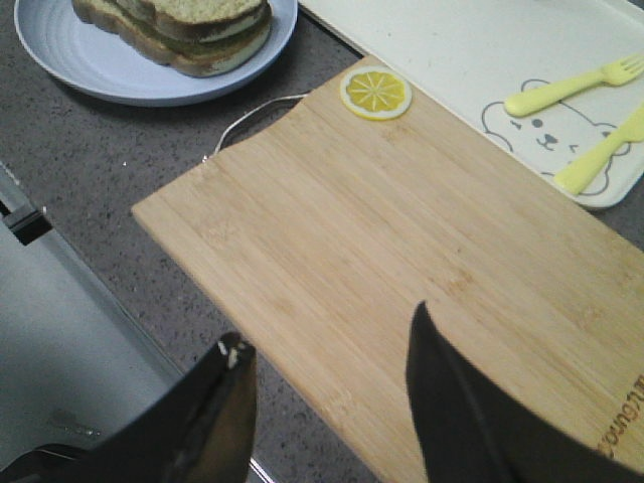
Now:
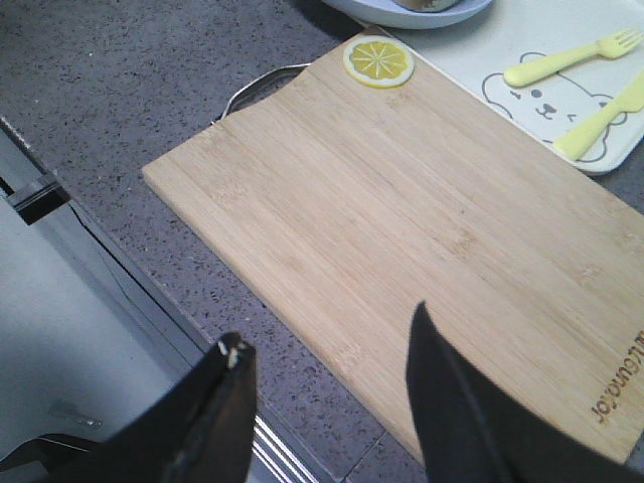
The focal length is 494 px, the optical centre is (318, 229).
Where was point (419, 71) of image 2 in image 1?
[416, 102]
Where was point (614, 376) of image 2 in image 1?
[612, 423]
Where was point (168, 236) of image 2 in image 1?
[158, 276]
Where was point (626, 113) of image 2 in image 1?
[630, 143]
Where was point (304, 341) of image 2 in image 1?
[294, 387]
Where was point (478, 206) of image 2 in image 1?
[475, 245]
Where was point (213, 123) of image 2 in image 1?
[206, 158]
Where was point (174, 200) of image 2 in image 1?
[164, 239]
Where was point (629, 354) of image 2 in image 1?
[628, 400]
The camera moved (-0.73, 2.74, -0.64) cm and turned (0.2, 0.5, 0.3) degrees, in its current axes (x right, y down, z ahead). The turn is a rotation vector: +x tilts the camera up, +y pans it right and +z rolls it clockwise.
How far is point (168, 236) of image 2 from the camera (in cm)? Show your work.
Same point in image 1: (158, 276)
Lens distortion: small
With the camera's turn undone = (158, 276) rotated by (-0.2, -0.5, -0.3) degrees = (153, 279)
Shift in y = 279 - 236 = 43 px
Pixels from centre = 279 - 229 = 50 px
Depth = (focal length * move down - pixels from centre * move ahead) / shift = (494 * 2.74 - 50 * (-0.64)) / 43 = (1353.56 - (-32)) / 43 = 1385.56 / 43 = 32.2 cm
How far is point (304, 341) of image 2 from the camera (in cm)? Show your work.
Same point in image 1: (294, 387)
Lens distortion: small
With the camera's turn undone = (294, 387) rotated by (-0.2, -0.5, -0.3) degrees = (290, 389)
Shift in y = 389 - 341 = 48 px
Pixels from centre = 389 - 229 = 160 px
Depth = (focal length * move down - pixels from centre * move ahead) / shift = (494 * 2.74 - 160 * (-0.64)) / 48 = (1353.56 - (-102.4)) / 48 = 1455.96 / 48 = 30.3 cm
